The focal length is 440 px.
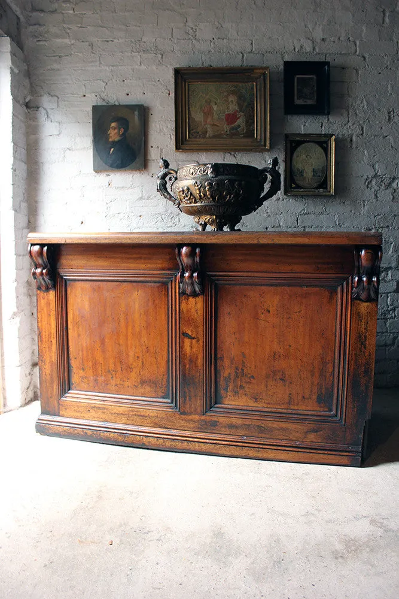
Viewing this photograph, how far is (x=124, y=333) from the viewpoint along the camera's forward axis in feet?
6.97

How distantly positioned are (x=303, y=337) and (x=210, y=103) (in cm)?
181

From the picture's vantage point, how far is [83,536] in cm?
146

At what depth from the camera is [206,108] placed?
2.93 metres

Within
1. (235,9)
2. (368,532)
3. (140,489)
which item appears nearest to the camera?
(368,532)

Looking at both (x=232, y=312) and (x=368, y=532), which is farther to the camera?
(x=232, y=312)

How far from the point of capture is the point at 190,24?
2.90m

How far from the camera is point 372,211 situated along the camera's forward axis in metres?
2.96

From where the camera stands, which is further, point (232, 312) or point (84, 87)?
point (84, 87)

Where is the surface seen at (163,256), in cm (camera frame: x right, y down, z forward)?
(-17, -20, 204)

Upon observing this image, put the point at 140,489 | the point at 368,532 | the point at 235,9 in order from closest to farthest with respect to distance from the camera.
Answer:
1. the point at 368,532
2. the point at 140,489
3. the point at 235,9

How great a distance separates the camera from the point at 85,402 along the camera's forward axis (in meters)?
2.18

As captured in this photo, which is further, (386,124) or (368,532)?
(386,124)

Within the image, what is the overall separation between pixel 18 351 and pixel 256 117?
2.16 metres

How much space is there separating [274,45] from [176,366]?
224cm

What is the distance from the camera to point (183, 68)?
2.88m

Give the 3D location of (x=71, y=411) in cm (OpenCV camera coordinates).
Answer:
(-65, 57, 221)

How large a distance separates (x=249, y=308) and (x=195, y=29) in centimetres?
206

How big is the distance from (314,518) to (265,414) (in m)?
0.51

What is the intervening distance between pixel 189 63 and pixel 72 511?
2.71 meters

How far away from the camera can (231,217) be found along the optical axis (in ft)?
7.32

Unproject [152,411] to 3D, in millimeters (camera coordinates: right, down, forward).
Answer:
(-224, 538, 2098)

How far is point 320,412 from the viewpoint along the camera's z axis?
76.8 inches
